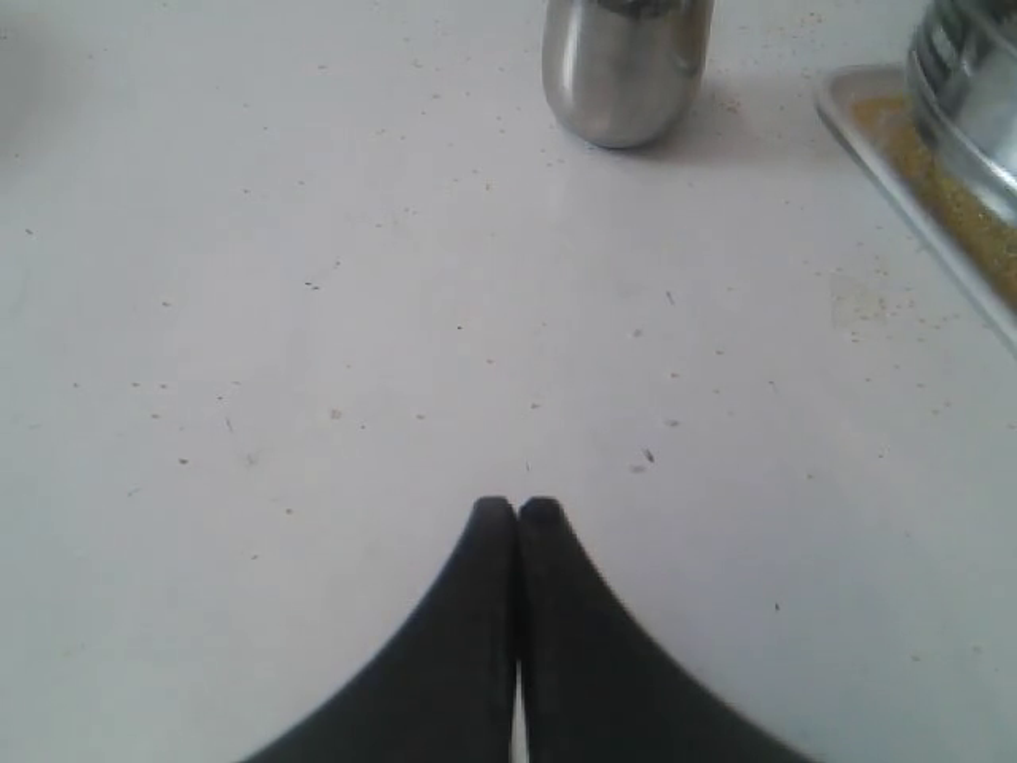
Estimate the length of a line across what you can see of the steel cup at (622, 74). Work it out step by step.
Real size ≈ 7.4 cm
Edges: (542, 74), (701, 74)
Size in pixels = 701 - 542 = 159 px
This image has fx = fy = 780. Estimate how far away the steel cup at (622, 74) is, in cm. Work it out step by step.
Depth = focal length * real size / size in pixels = 780 * 7.4 / 159 = 36.3 cm
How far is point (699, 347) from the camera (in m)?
0.30
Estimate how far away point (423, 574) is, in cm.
24.1
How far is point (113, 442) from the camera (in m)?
0.27
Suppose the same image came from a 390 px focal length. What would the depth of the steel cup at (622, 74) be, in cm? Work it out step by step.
Depth = focal length * real size / size in pixels = 390 * 7.4 / 159 = 18.2 cm
